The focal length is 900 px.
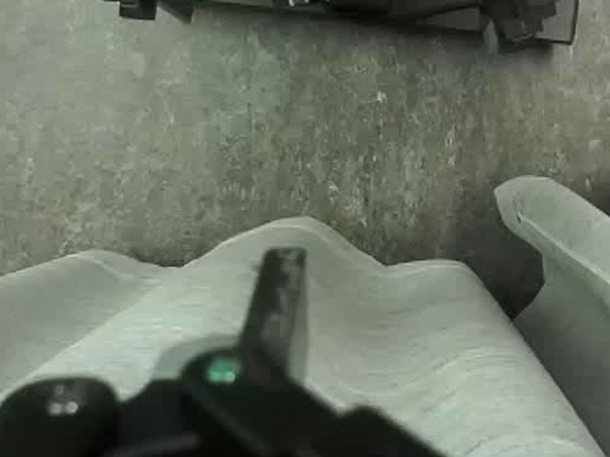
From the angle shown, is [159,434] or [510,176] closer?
[159,434]

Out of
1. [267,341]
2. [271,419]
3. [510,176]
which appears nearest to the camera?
[271,419]

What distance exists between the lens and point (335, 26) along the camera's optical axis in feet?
4.554

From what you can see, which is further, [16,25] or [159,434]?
[16,25]

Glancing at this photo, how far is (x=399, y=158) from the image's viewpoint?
139.5cm

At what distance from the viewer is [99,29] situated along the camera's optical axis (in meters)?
1.440

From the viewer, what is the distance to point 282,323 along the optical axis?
133 mm

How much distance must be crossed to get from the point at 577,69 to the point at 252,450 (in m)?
1.356

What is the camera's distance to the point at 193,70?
1.423m

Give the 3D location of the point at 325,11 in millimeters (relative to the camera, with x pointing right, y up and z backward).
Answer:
(32, 328, -1335)

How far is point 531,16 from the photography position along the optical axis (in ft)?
1.516

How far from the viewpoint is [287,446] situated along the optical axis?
0.096m

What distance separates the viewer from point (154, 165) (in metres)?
1.440

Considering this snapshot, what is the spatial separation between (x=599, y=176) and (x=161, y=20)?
0.733 meters

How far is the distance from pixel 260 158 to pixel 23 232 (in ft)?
1.303

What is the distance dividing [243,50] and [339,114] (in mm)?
181

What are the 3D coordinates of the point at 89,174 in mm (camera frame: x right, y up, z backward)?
(-340, 88, -1453)

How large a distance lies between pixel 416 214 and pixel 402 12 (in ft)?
1.036

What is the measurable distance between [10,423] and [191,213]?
1338 mm

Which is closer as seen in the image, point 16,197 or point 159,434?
point 159,434

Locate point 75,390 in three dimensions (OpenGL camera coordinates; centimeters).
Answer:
(-2.8, -2.0, -11.3)

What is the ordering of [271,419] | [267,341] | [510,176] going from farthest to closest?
1. [510,176]
2. [267,341]
3. [271,419]

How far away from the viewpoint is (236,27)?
1.410 m
